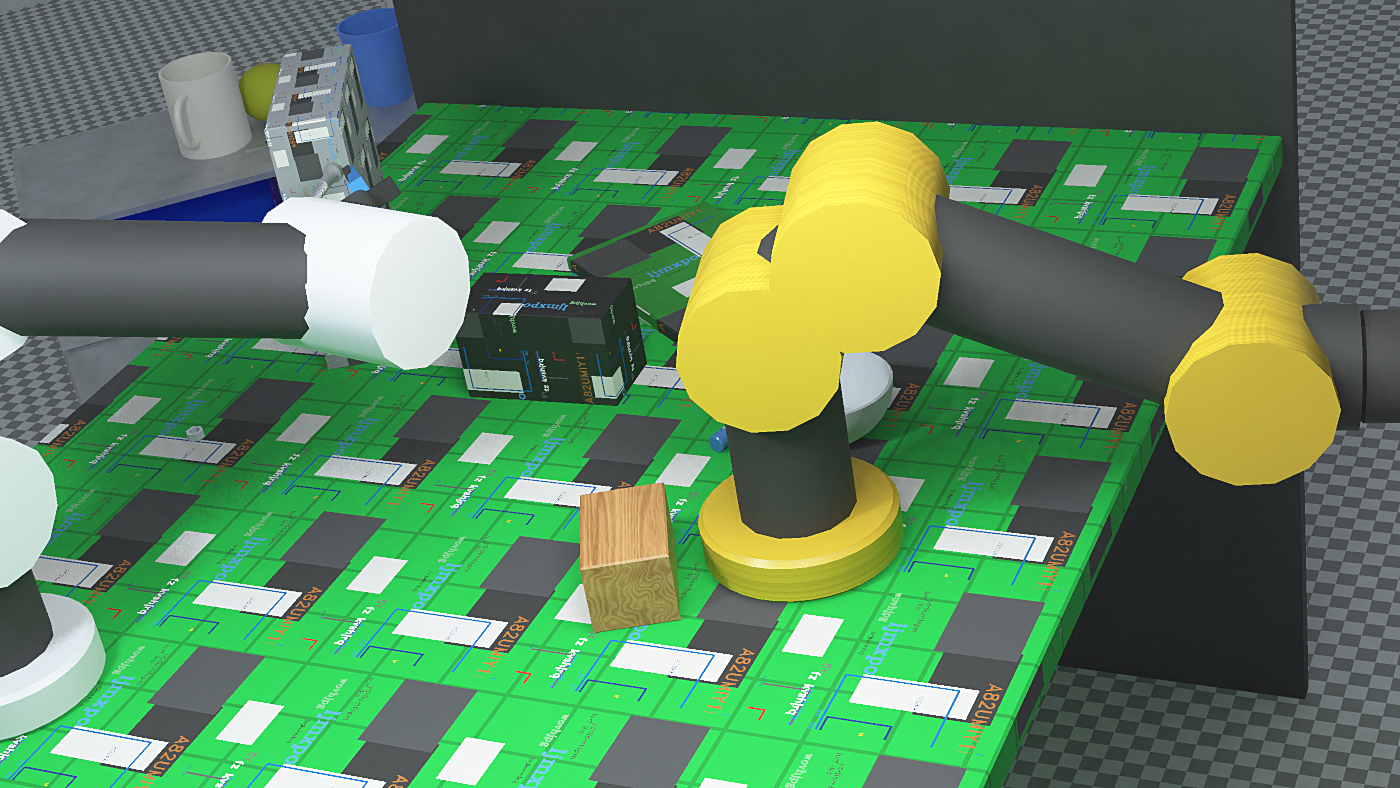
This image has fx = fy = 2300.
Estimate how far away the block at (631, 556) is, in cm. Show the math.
True span ≈ 6.5 cm
Endpoints: (580, 564), (675, 550)
Apparent span = √((675 − 580)² + (564 − 550)²) = 96 px
Distance from the camera = focal length × true span ÷ apparent span = 2300 × 6.5 ÷ 96 = 155.7 cm
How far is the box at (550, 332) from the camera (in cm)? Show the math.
True span ≈ 10.1 cm
Endpoints: (548, 401), (553, 275)
Apparent span = √((553 − 548)² + (401 − 275)²) = 126 px
Distance from the camera = focal length × true span ÷ apparent span = 2300 × 10.1 ÷ 126 = 184.4 cm
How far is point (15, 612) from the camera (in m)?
1.560
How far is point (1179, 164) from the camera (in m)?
2.040
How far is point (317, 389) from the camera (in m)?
1.924
